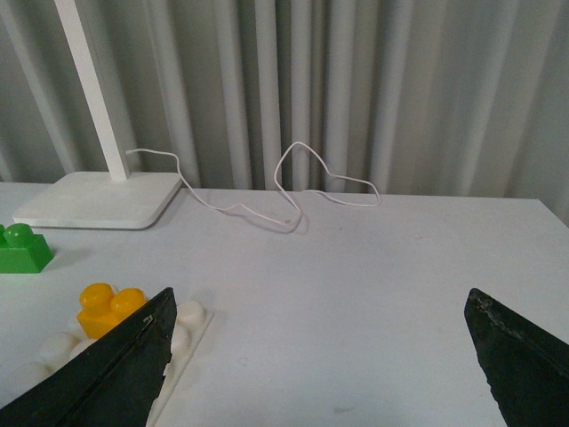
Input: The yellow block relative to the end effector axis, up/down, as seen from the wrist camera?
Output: Target offset 14.5 cm down.
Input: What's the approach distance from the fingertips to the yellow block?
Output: About 14.1 cm, forward only.
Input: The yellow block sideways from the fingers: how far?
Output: It's 15.9 cm left.
